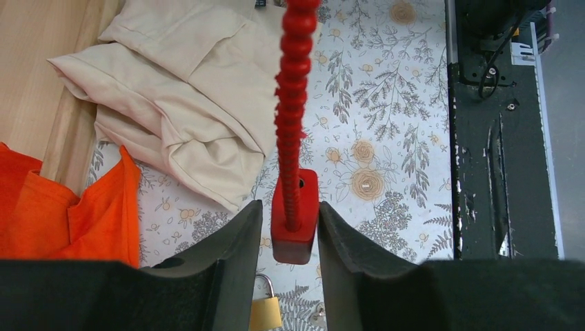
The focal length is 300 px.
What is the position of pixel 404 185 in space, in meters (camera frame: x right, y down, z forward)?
(0.138, 0.021, 0.370)

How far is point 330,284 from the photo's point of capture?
0.100 meters

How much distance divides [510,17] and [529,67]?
0.087m

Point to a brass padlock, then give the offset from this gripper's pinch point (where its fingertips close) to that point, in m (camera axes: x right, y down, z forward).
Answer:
[265,314], offset (-0.028, 0.139, 0.169)

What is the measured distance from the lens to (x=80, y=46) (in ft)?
1.096

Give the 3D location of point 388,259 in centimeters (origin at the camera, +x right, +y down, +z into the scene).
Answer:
(2.5, 2.4, 7.7)

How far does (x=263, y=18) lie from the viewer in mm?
385

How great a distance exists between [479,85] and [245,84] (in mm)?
315

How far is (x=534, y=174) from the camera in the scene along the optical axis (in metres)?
0.377

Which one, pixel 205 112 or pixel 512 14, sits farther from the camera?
pixel 512 14

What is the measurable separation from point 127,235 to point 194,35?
0.748 ft

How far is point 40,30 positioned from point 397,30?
48.6 centimetres

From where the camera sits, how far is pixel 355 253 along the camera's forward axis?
8.2cm

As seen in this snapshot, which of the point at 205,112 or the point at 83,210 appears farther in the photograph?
the point at 83,210

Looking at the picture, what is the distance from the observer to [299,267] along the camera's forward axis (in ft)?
1.123

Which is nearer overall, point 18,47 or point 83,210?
point 83,210

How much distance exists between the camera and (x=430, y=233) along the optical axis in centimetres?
35.8

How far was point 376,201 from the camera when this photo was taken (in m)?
0.364
